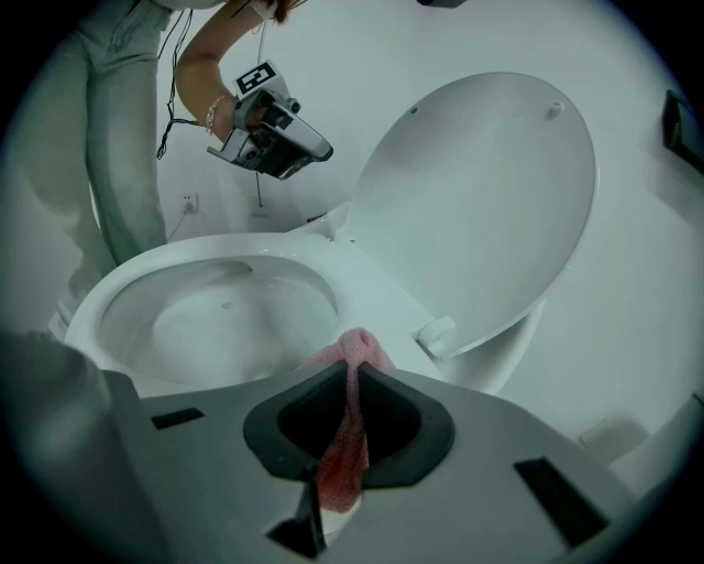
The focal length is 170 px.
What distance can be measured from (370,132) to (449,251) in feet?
2.841

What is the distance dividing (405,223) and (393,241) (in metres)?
0.034

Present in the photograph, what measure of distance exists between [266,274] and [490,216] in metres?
0.371

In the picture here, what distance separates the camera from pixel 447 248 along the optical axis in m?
0.177

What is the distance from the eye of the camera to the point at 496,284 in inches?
4.82

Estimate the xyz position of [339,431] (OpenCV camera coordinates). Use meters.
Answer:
(-0.009, 0.101, 0.090)

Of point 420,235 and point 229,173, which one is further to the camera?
point 229,173

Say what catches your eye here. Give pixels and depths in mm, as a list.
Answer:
- cloth [349, 358]: 105 mm
- seat [374, 295]: 199 mm

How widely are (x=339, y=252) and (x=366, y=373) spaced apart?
0.224 m

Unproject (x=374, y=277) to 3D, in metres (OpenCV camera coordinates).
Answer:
(0.030, -0.008, 0.232)

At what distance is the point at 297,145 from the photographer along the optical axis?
180 mm

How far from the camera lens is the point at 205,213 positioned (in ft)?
1.865

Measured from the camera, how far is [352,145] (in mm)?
680

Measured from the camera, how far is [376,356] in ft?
0.357

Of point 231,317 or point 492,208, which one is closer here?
point 492,208

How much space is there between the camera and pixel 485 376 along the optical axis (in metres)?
0.098

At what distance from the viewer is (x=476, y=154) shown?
0.151 meters

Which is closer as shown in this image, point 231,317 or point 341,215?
point 231,317
